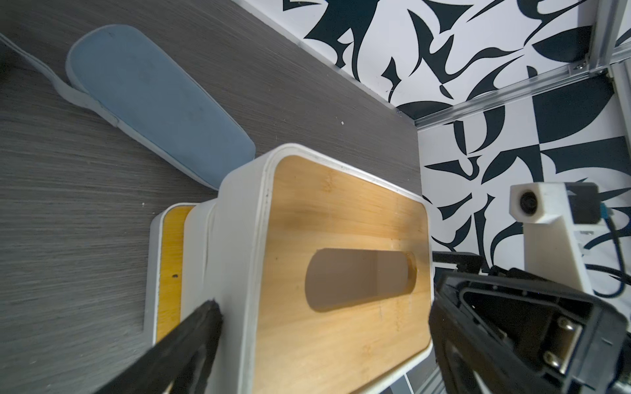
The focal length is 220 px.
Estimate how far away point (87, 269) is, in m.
0.200
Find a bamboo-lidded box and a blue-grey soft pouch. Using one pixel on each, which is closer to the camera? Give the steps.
Bamboo-lidded box: pixel (314, 334), depth ≈ 10.3 cm
Blue-grey soft pouch: pixel (134, 86), depth ≈ 20.6 cm
Depths: 10.3 < 20.6
Closer to the camera: bamboo-lidded box
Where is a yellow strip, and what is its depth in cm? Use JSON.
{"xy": [169, 290], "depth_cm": 16.3}
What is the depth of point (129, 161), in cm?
22.8
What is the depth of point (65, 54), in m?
0.204
